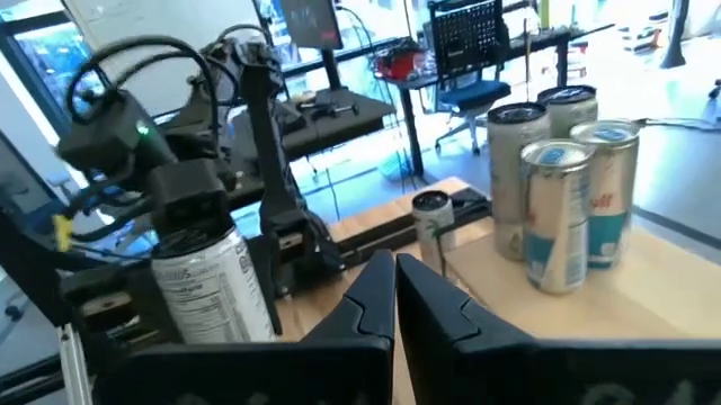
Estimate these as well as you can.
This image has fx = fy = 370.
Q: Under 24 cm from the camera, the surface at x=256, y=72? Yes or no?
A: no
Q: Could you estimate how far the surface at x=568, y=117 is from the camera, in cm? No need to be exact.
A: approximately 33 cm
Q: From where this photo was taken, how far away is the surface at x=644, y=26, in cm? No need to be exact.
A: approximately 373 cm
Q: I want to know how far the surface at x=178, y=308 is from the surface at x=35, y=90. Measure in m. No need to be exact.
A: approximately 3.69 m
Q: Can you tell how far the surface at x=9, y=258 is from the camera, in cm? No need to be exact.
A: approximately 48 cm
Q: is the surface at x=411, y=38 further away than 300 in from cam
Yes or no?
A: no
